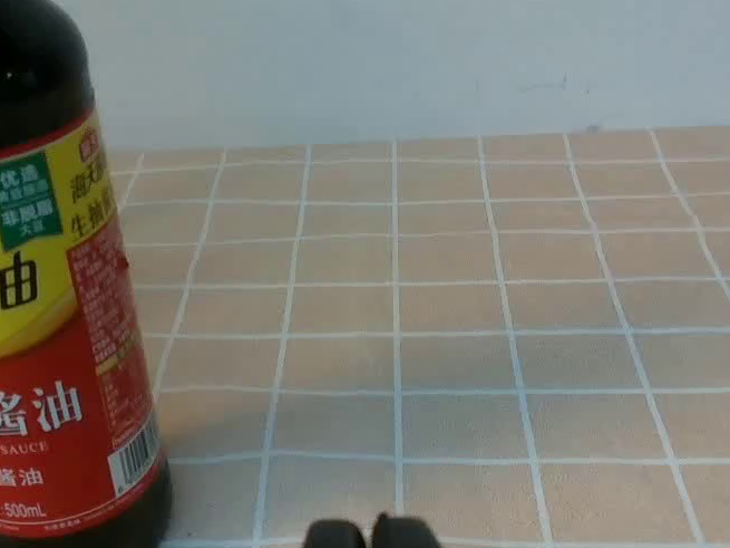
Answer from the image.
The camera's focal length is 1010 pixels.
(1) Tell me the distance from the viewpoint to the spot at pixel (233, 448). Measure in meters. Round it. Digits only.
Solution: 0.36
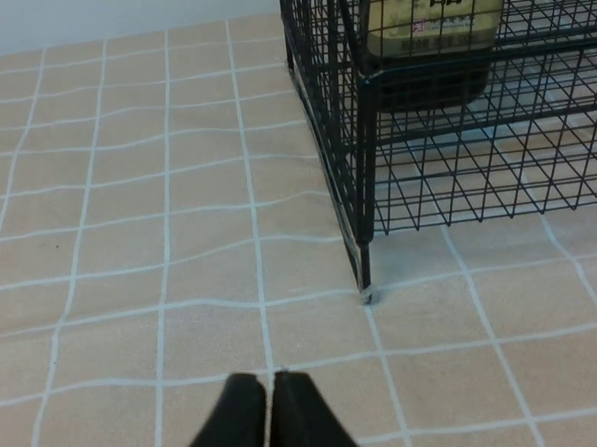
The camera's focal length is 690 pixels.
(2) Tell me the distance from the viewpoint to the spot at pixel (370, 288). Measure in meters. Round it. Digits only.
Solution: 0.33
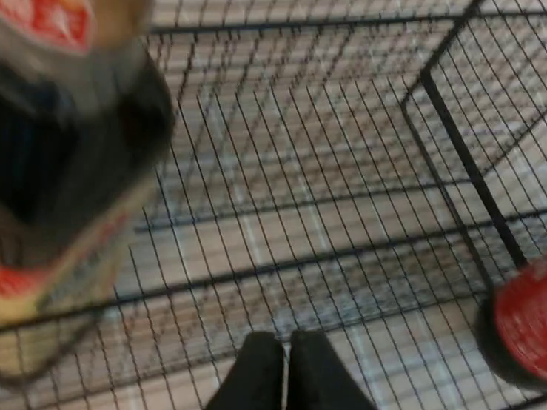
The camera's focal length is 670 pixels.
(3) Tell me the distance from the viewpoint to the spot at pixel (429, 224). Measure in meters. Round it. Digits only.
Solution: 0.46
